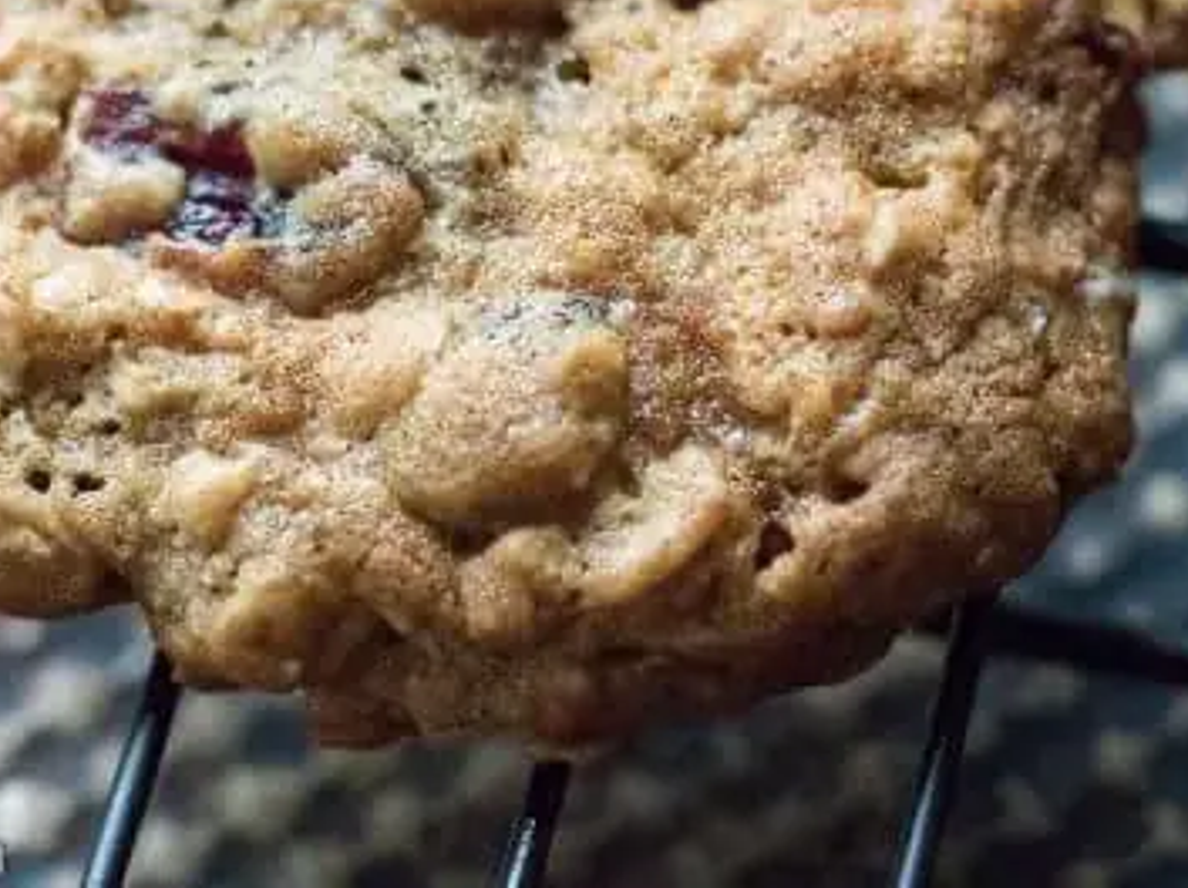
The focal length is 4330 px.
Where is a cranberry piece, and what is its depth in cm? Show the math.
Location: (203, 166)
Edge pixels: (85, 92), (274, 233)
Span in the image = √((274 − 85)² + (233 − 92)²) = 236 px
True span ≈ 1.3 cm
Depth = focal length × true span / span in the image = 4330 × 1.3 / 236 = 23.9 cm
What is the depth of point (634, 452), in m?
0.231
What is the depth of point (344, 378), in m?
0.232
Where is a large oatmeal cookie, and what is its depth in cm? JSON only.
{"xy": [523, 166], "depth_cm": 24.0}
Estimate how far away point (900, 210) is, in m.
0.236
